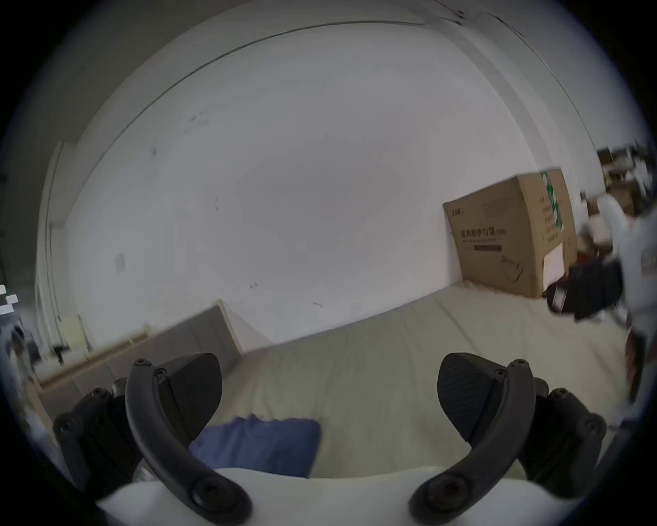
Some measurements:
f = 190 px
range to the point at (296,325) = 1.111 m.
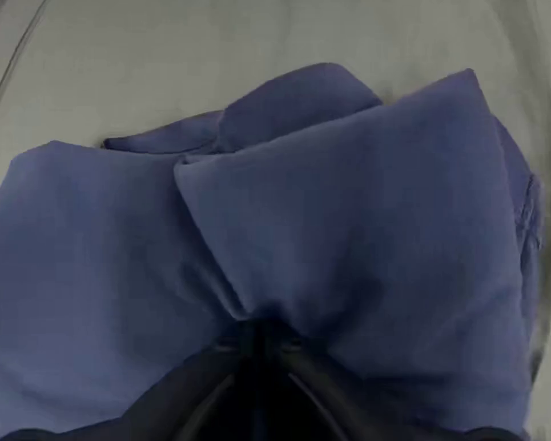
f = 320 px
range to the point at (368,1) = 0.132 m.
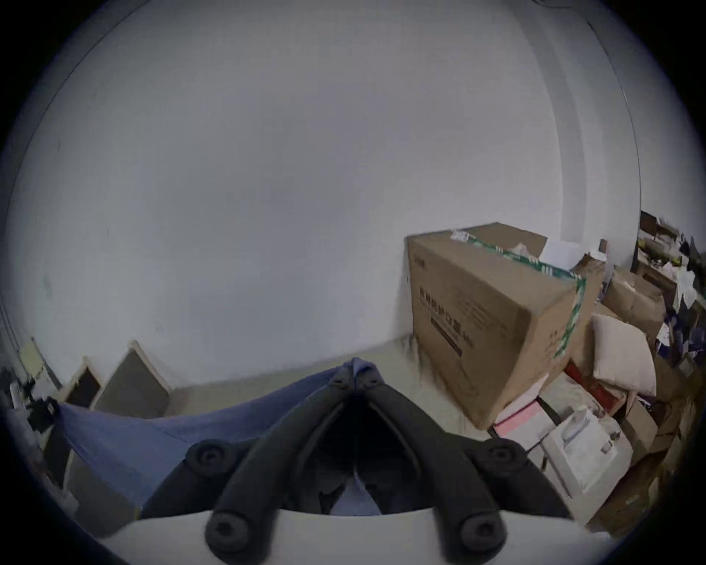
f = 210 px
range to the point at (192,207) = 0.609 m.
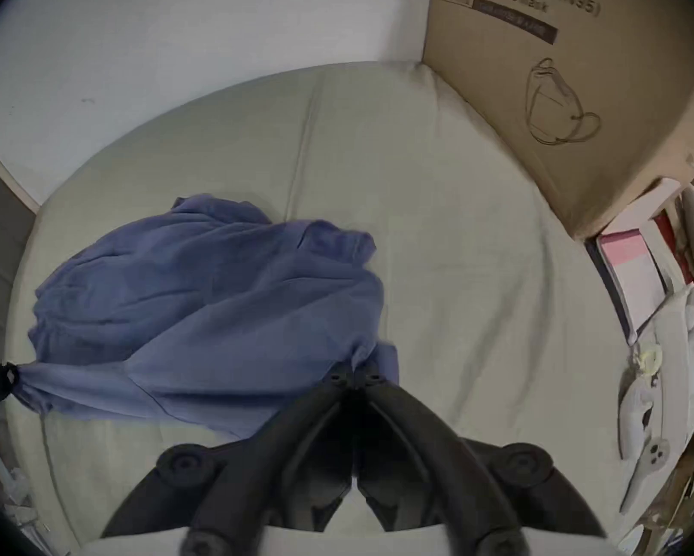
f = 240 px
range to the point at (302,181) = 0.274 m.
